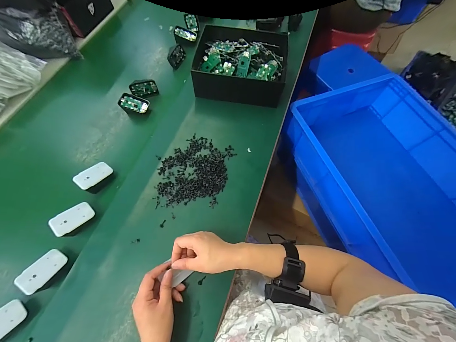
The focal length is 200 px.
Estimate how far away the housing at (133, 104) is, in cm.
52.6
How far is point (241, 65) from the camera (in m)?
0.497
